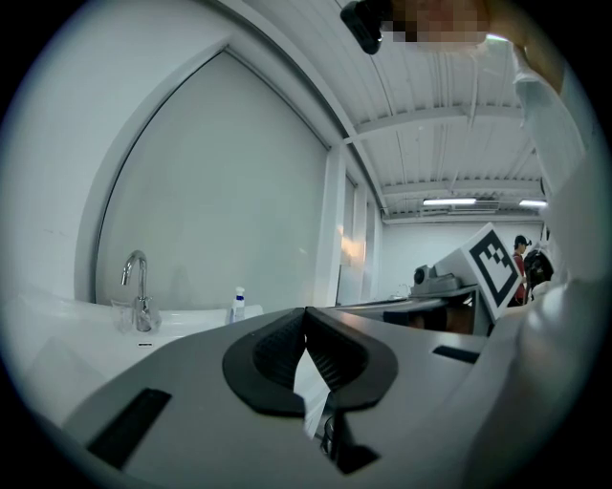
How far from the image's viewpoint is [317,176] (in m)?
1.451

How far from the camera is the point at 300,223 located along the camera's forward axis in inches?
47.80

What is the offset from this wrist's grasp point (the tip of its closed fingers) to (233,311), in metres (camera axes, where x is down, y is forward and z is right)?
(0.219, 0.376, -0.277)

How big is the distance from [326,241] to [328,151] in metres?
1.152

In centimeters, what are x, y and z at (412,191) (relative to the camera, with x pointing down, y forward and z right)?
(-96.4, 236.7, 212.1)

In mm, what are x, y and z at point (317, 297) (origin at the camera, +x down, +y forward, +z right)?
(555, 1343, 132)

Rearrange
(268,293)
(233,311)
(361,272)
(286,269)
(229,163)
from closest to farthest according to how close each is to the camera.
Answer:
1. (233,311)
2. (229,163)
3. (268,293)
4. (286,269)
5. (361,272)

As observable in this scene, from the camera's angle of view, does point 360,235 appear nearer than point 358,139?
No

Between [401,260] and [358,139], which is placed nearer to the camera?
[358,139]

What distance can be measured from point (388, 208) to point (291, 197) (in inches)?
130.11

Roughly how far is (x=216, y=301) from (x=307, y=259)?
2.665ft

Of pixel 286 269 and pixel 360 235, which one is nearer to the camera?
pixel 286 269

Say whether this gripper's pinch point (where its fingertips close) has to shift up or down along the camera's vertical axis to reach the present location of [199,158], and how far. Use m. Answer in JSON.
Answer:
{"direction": "up", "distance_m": 0.457}

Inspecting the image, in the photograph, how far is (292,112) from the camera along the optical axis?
1.107 meters

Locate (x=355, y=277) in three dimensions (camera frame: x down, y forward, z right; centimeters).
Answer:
(57.5, 213.2, 78.8)

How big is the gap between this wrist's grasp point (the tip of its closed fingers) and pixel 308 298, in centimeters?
128.2

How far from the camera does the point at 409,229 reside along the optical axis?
3276 mm

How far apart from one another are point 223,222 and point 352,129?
169.7 centimetres

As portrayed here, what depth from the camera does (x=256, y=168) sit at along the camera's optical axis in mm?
843

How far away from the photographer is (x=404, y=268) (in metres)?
3.197

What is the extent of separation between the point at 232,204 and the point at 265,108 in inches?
32.92

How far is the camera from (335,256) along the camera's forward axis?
1400 millimetres

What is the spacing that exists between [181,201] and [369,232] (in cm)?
300.2

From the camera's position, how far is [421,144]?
148.6 centimetres

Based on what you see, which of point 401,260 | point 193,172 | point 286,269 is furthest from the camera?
point 401,260

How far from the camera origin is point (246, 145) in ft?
2.513

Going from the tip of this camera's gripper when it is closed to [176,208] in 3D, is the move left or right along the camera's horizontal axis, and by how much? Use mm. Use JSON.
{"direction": "left", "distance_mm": 561}
